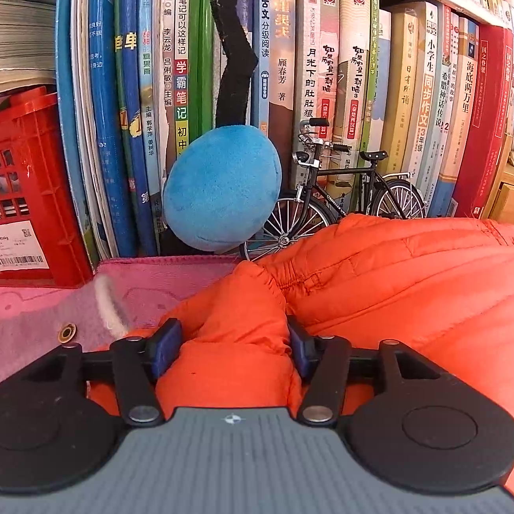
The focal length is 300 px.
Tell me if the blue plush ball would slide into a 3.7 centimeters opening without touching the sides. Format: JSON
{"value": false}

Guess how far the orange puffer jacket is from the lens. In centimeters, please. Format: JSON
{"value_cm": 12.2}

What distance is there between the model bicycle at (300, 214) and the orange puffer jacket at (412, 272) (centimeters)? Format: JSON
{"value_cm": 8.8}

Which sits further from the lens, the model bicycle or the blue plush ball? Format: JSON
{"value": "model bicycle"}

